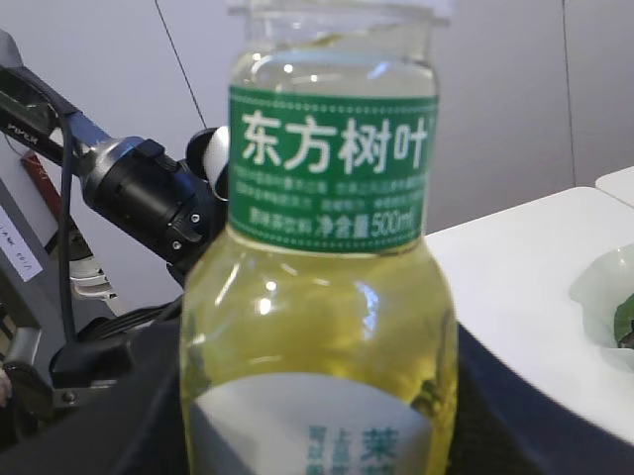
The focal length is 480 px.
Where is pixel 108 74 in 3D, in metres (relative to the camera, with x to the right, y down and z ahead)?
(-0.443, -0.304, 1.030)

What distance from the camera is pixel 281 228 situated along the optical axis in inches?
3.31

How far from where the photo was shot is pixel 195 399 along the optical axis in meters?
0.086

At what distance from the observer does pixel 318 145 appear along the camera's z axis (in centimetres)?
7.9

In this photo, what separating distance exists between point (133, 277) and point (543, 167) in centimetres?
104.7

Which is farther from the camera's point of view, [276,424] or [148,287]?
[148,287]

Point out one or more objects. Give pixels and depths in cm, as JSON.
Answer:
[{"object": "pale dish", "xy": [605, 287], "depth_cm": 54.9}]

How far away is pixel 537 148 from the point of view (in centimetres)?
119.4

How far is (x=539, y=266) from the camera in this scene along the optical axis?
682mm

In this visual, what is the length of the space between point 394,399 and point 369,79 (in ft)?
0.175

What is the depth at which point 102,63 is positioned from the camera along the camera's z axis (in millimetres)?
1022

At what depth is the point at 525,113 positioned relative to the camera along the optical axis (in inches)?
45.38

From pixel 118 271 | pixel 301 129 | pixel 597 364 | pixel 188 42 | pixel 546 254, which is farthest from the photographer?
pixel 118 271

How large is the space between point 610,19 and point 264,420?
4.229 feet

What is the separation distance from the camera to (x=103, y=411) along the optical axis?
0.246ft

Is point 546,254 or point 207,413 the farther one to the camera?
point 546,254

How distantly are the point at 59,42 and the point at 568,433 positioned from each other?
3.800ft

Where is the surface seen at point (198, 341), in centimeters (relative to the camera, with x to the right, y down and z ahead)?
(-2.2, 2.2, 8.8)
